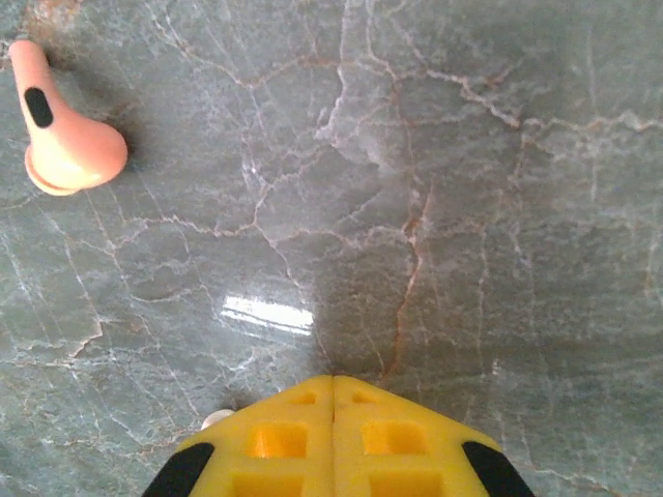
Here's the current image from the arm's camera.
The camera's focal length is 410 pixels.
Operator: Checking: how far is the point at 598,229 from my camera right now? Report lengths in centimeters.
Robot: It's about 6.6 centimeters away.
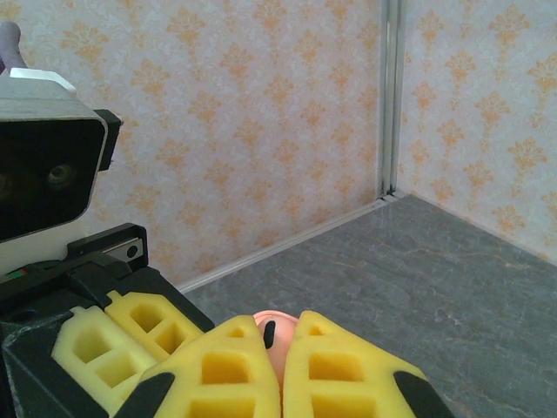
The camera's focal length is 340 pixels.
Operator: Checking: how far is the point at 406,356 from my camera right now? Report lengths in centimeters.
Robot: It's about 44.5 centimeters away.
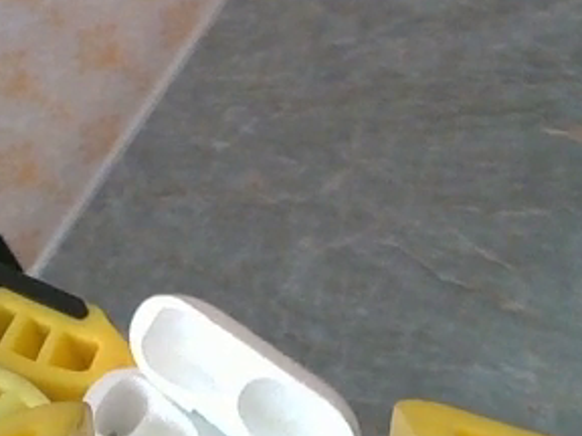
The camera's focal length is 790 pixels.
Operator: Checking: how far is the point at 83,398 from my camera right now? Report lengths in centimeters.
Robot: It's about 18.6 centimeters away.
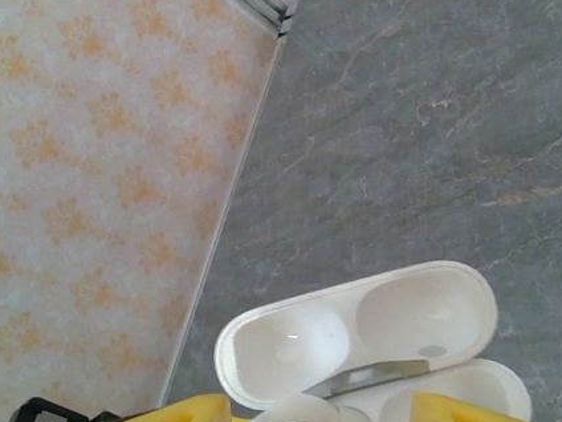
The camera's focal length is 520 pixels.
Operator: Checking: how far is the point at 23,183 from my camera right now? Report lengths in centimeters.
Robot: It's about 61.6 centimeters away.
